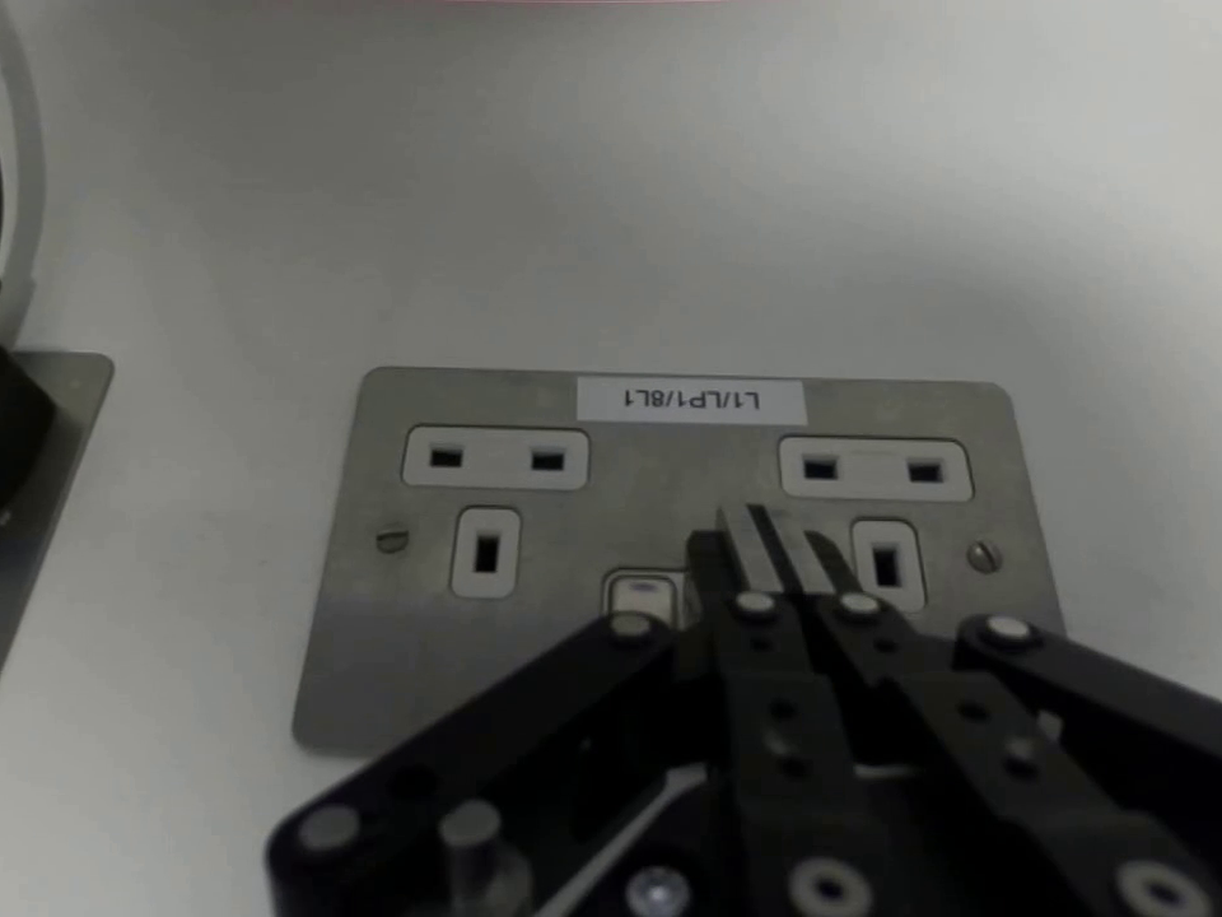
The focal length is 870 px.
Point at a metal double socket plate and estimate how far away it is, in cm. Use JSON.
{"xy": [444, 661], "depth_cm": 16.8}
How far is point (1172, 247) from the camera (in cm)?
21.7
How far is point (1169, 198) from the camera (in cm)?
22.4
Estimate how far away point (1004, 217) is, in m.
0.222
